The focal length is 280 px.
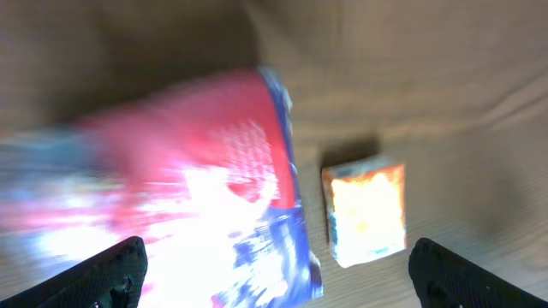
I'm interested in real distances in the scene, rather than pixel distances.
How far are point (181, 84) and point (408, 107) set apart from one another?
0.182m

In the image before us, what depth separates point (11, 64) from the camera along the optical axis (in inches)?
5.45

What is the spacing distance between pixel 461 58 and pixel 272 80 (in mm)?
202

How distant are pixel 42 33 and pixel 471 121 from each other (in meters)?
0.333

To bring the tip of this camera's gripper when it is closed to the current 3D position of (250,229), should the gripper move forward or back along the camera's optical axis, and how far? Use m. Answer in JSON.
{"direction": "forward", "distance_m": 0.043}

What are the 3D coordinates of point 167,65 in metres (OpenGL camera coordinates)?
(-0.064, 0.053, -0.163)

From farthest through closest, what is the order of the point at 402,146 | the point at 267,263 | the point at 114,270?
the point at 402,146 > the point at 267,263 > the point at 114,270

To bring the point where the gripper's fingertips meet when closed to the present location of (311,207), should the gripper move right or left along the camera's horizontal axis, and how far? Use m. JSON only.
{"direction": "right", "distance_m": 0.029}

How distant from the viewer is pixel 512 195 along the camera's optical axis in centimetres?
31.9

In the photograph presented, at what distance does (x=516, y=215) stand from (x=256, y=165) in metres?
0.366

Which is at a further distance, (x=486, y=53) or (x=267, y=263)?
(x=486, y=53)

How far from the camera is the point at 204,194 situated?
0.409 ft

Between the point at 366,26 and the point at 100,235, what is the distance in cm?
20.9

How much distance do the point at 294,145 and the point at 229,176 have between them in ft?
0.286

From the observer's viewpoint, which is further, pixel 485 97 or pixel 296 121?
pixel 485 97

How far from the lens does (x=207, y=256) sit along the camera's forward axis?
0.134 metres

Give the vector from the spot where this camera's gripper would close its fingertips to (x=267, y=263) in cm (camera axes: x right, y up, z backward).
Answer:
(-0.4, -2.5, -5.4)

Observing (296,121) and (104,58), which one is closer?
(104,58)

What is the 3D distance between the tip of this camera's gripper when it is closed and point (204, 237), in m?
0.049

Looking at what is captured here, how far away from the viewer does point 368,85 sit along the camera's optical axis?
0.706ft

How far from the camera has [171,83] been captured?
0.546ft

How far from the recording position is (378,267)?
0.268m

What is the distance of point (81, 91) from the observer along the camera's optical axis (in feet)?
0.496

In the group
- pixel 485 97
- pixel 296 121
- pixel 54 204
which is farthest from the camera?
pixel 485 97

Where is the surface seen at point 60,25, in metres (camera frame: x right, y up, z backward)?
(-0.111, 0.067, -0.141)

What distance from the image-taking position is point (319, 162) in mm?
216

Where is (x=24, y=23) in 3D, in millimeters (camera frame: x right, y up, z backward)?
(-125, 65, -136)
